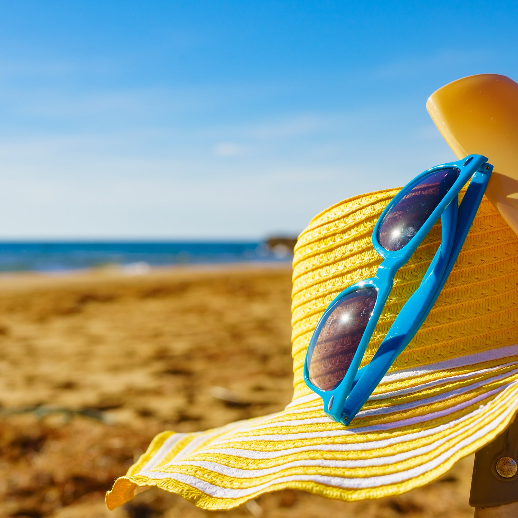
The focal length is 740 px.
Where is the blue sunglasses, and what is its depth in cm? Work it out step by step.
Pixel: (374, 291)
Edge pixels: (325, 410), (472, 155)
Apparent size = √((472 - 325)² + (410 - 155)²) = 294 px
True size ≈ 13.9 cm
Depth = focal length · true size / apparent size = 740 · 13.9 / 294 = 35.0 cm
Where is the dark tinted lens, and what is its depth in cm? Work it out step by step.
Pixel: (340, 338)
Edge pixels: (316, 386), (366, 287)
Apparent size = √((366 - 316)² + (386 - 287)²) = 111 px
True size ≈ 5.4 cm
Depth = focal length · true size / apparent size = 740 · 5.4 / 111 = 36.0 cm
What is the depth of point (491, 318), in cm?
36.0
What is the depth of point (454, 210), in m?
0.346
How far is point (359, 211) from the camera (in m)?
0.386
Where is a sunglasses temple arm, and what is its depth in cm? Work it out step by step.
Pixel: (387, 359)
Edge pixels: (346, 423), (491, 166)
Apparent size = √((491 - 346)² + (423 - 166)²) = 295 px
True size ≈ 13.8 cm
Depth = focal length · true size / apparent size = 740 · 13.8 / 295 = 34.6 cm
